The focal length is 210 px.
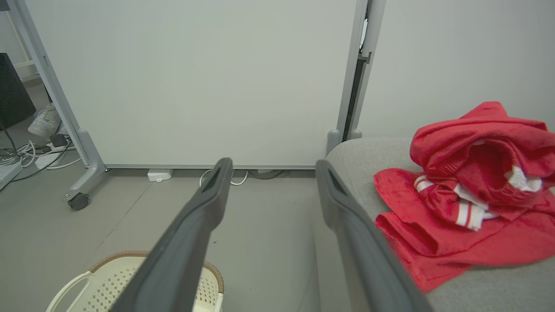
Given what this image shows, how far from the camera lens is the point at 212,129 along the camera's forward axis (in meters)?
0.76

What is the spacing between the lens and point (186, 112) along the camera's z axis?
2.388 ft

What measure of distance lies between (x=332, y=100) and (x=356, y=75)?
4.13 inches

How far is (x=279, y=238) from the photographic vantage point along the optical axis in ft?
2.14

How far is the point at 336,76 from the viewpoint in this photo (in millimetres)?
656

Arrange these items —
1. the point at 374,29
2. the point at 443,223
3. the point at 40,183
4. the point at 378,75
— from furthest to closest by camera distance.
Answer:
1. the point at 40,183
2. the point at 378,75
3. the point at 374,29
4. the point at 443,223

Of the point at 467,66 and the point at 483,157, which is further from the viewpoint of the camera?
the point at 467,66

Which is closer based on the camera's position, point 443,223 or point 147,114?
point 443,223

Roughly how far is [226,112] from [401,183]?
58.1 cm

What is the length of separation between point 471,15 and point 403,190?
0.61m

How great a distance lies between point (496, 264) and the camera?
0.20m

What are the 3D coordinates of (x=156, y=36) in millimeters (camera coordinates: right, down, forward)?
(-347, -342, 602)

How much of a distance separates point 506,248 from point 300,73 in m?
0.59

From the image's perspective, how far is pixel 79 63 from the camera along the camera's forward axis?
64.3cm

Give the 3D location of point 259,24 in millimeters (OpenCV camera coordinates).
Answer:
(-45, -361, 584)

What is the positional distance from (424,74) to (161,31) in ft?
2.61

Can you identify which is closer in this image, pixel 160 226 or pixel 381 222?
pixel 381 222

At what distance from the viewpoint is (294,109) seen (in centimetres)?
71.9

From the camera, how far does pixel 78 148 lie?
855 mm

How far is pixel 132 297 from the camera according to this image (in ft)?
0.16

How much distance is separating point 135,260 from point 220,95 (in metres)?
0.51

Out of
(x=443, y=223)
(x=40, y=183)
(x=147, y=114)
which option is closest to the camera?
(x=443, y=223)

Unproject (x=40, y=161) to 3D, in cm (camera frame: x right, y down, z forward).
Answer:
(-114.6, 3.7, 97.0)
